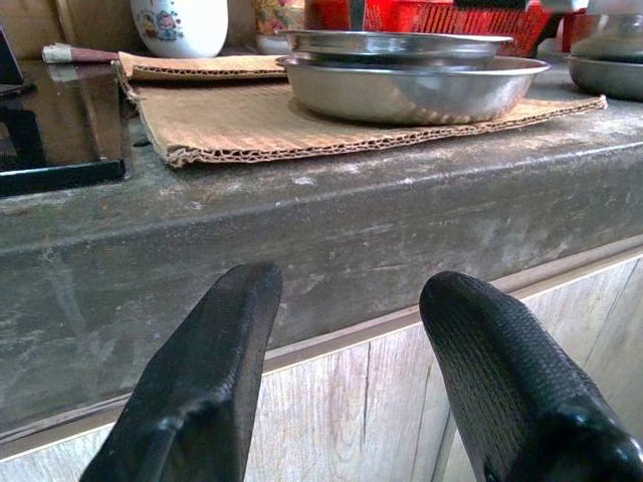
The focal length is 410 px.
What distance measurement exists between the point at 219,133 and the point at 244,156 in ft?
0.160

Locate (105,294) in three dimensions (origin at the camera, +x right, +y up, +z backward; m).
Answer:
(-0.075, -0.019, -0.139)

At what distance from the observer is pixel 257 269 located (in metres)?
0.093

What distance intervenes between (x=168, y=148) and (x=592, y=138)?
0.234m

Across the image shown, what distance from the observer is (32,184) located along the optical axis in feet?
0.510

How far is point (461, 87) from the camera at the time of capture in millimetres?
200

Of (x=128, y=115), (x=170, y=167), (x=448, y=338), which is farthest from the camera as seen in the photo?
(x=128, y=115)

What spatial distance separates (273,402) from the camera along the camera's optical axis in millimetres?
208

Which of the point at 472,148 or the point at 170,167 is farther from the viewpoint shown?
the point at 472,148

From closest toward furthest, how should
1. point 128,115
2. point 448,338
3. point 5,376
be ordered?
point 448,338 < point 5,376 < point 128,115

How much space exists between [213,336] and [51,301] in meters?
0.097

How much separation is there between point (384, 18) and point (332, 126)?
1.159 ft

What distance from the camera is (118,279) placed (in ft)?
0.455

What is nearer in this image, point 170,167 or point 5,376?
point 5,376

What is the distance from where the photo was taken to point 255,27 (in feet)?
1.899

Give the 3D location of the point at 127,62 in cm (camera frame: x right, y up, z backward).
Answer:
(-17.8, 15.9, -36.5)

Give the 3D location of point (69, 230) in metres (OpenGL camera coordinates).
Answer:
(-0.083, 0.003, -0.131)

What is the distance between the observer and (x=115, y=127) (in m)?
0.212

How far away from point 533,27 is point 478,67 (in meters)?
0.477

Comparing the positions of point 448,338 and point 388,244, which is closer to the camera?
point 448,338

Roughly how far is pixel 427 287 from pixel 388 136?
4.42 inches

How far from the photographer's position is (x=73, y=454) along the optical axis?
16.9 cm

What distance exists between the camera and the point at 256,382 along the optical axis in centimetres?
7.5
